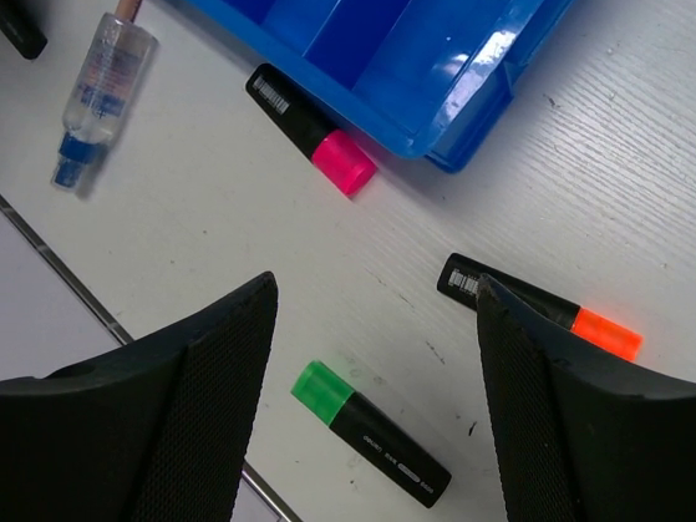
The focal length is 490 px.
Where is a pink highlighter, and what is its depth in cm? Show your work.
Position in the image: (309, 128)
Opposite edges: (294, 143), (322, 115)
Size in pixels = √((322 - 294)² + (143 - 115)²) = 40 px
Physical size ≈ 2.5 cm
Distance = focal length × physical size / size in pixels = 490 × 2.5 / 40 = 30.6 cm
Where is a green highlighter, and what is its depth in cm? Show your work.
Position in the image: (328, 396)
Opposite edges: (301, 375), (443, 492)
Size in pixels = √((443 - 301)² + (492 - 375)²) = 184 px
Physical size ≈ 10.3 cm
Distance = focal length × physical size / size in pixels = 490 × 10.3 / 184 = 27.4 cm
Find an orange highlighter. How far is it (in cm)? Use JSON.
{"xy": [461, 275], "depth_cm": 26.7}
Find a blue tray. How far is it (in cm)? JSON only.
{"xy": [411, 26], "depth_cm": 28.6}
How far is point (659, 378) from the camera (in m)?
0.08
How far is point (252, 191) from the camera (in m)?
0.33
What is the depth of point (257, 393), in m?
0.13
